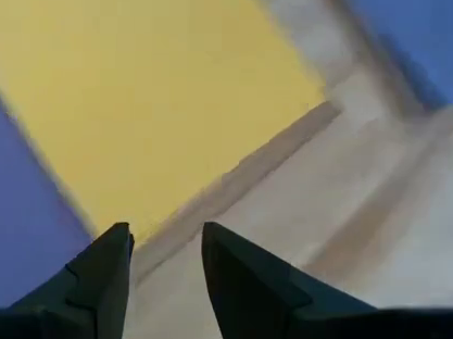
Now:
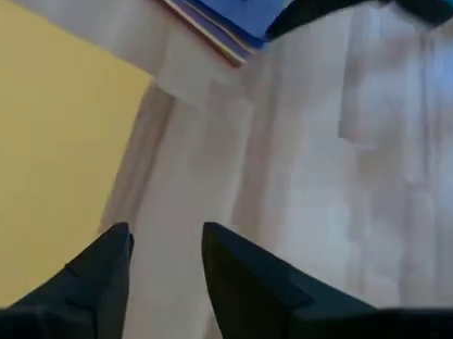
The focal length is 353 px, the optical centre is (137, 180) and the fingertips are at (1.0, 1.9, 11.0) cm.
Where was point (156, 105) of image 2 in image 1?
[312, 120]
